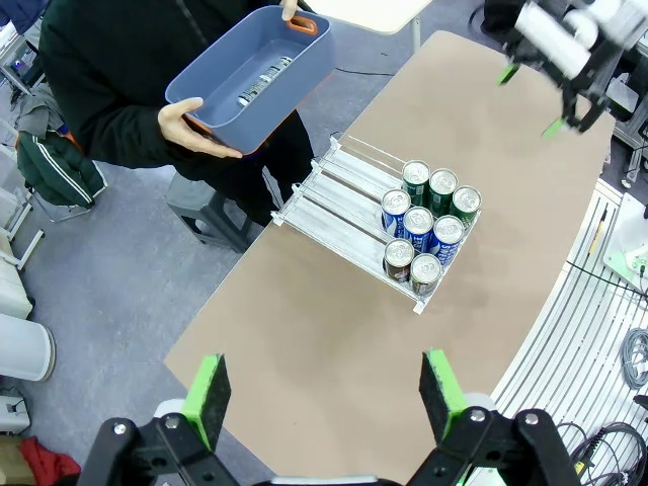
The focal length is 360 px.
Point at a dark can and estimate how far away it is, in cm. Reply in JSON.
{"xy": [399, 250], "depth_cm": 61.2}
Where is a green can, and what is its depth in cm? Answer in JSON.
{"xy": [415, 171], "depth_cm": 63.9}
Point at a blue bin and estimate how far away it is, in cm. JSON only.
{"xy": [233, 63], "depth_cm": 63.6}
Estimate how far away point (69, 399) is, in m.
1.684
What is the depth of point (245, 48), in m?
0.637
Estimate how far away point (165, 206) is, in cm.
201.6
